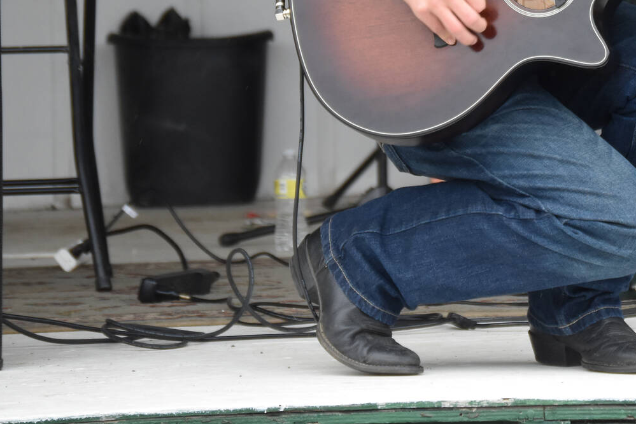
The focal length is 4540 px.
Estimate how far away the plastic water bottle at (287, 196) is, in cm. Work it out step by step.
Endpoints: (290, 148), (290, 256)
Actual span ≈ 20.1 cm
Span in pixels = 256 - 148 = 108 px
Depth = focal length * actual span / span in pixels = 4540 * 20.1 / 108 = 844.9 cm
